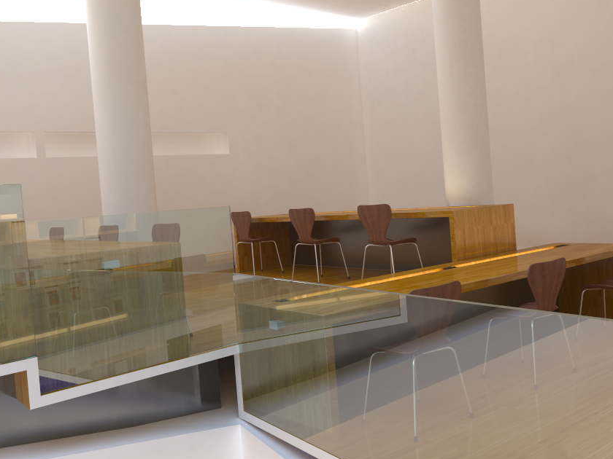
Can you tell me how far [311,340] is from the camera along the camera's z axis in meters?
2.99

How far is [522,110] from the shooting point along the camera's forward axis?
7095 mm

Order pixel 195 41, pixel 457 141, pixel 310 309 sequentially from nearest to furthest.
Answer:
pixel 310 309
pixel 457 141
pixel 195 41

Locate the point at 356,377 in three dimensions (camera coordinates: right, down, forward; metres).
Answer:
(0.21, 0.62, 2.72)

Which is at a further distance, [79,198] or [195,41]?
[195,41]

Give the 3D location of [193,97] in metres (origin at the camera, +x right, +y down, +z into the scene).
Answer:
(-1.31, -1.54, 7.56)

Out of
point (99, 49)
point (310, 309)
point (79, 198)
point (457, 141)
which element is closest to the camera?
point (310, 309)

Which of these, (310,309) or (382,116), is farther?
(382,116)

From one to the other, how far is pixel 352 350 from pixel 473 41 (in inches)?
151

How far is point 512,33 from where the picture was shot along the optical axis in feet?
23.3

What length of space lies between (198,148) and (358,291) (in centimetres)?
555

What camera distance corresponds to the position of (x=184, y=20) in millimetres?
7622

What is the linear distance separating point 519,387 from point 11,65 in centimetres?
600

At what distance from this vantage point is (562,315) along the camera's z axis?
1.84 metres

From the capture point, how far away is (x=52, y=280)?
9.75ft

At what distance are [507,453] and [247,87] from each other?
6.57m

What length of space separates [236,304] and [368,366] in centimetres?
116

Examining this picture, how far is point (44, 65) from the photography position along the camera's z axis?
656 cm

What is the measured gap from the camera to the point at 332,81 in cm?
882

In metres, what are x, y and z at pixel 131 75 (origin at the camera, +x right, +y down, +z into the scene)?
(-1.37, -1.22, 5.12)

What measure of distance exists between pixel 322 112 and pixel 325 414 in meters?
6.27

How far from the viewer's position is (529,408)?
197 centimetres

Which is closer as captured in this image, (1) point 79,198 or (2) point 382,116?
(1) point 79,198
